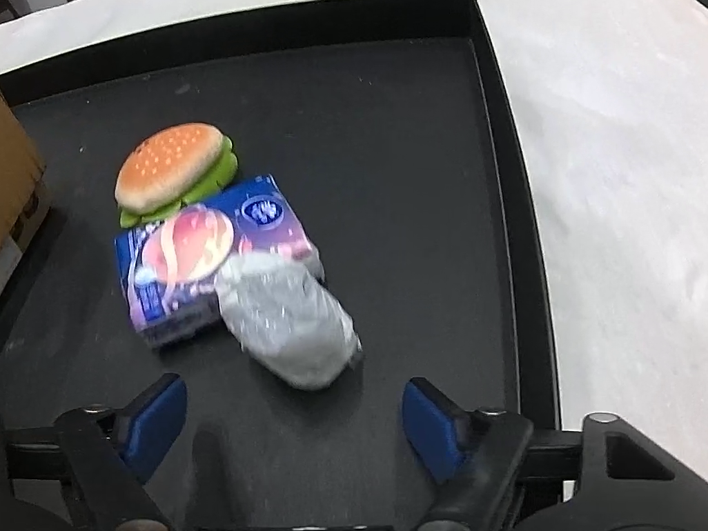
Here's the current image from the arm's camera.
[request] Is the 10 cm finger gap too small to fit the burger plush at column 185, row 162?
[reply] No.
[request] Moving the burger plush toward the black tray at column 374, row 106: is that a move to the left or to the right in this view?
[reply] Right.
